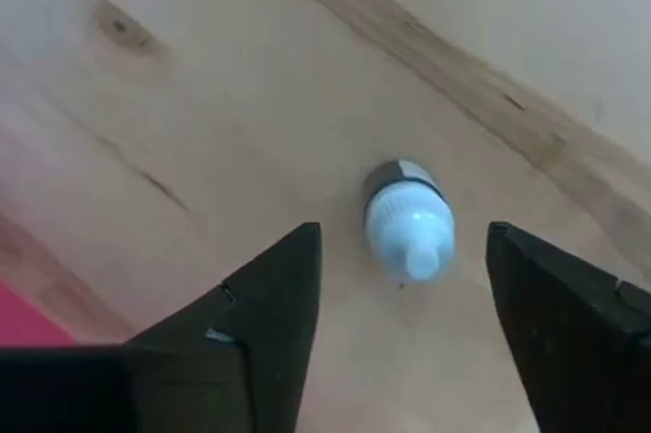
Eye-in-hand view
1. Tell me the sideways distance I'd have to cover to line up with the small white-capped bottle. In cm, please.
0.4 cm to the left
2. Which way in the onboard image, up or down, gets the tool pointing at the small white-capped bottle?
Up
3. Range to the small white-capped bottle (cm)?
8.7 cm
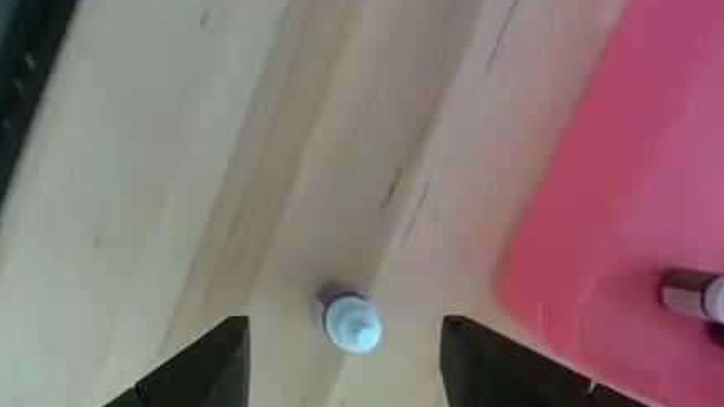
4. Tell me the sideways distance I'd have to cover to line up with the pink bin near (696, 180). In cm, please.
15.3 cm to the right
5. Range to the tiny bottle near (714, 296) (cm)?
20.3 cm
